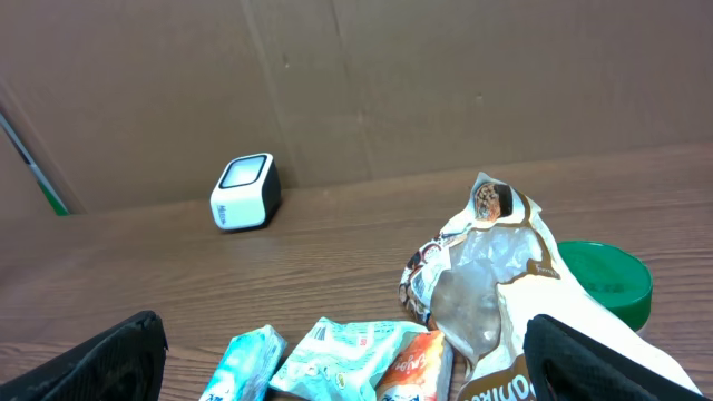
Q: in the end effector's frame, how should the end effector translate to align with the small teal packet at (256, 349), in millimeters? Roughly is fine.
left by 81 millimetres / down by 165 millimetres

Tell me whether the jaws would still fall short of the small teal packet at (256, 349) once pushed 60 millimetres along their axis. (Y/N)
Y

